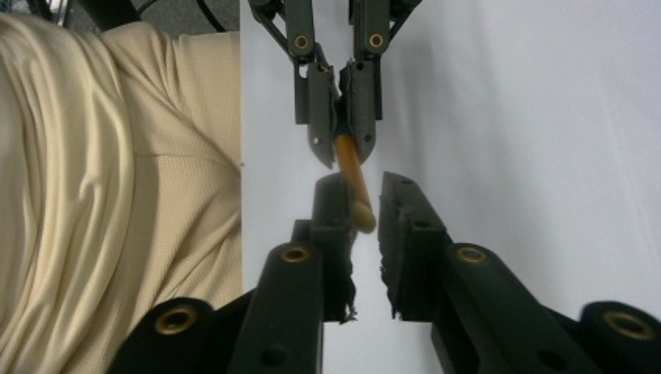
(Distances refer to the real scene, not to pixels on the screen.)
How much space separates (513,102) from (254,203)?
21.2 cm

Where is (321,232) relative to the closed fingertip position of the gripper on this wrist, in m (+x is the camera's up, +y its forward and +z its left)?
(-0.004, -0.037, 0.011)

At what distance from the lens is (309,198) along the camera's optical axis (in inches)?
9.92

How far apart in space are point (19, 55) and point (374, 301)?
33.6 centimetres

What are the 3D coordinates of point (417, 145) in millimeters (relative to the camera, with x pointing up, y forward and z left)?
(31, 256, -66)

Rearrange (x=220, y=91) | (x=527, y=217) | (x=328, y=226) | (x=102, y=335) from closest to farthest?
(x=328, y=226) < (x=527, y=217) < (x=102, y=335) < (x=220, y=91)

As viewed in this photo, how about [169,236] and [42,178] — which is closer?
[42,178]

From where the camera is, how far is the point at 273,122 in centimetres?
27.0

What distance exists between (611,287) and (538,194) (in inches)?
2.91

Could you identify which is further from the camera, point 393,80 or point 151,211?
point 151,211

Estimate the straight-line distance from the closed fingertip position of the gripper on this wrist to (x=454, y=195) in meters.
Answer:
0.155

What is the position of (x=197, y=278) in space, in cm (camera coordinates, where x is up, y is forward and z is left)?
(-8.2, 30.2, 11.8)

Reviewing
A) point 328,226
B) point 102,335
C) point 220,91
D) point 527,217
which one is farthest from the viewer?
point 220,91

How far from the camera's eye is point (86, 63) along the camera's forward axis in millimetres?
287

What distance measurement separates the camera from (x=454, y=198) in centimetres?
24.4

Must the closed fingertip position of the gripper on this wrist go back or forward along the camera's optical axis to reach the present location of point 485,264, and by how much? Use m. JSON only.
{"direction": "back", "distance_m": 0.047}

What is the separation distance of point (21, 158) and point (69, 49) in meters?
0.111

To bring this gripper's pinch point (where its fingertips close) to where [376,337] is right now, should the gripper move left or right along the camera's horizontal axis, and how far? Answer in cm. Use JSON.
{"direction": "right", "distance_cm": 2.2}

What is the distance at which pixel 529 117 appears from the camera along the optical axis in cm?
25.4

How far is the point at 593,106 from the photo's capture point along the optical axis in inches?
9.94

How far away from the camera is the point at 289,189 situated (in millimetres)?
255

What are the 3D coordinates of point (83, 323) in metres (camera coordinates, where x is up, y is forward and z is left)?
(-0.102, 0.251, 0.184)

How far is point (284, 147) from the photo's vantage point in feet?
0.866

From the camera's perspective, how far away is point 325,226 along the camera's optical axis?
3.00 inches

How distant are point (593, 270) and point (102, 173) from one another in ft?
1.184

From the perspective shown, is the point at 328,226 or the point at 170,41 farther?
the point at 170,41

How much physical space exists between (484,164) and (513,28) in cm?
12.1
